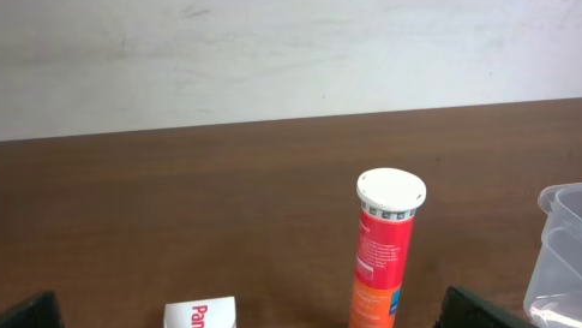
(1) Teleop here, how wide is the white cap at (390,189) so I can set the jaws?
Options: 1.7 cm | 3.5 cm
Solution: 3.5 cm
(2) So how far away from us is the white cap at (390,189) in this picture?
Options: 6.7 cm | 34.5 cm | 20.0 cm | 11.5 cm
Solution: 20.0 cm
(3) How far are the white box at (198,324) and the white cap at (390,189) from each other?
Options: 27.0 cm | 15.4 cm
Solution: 15.4 cm
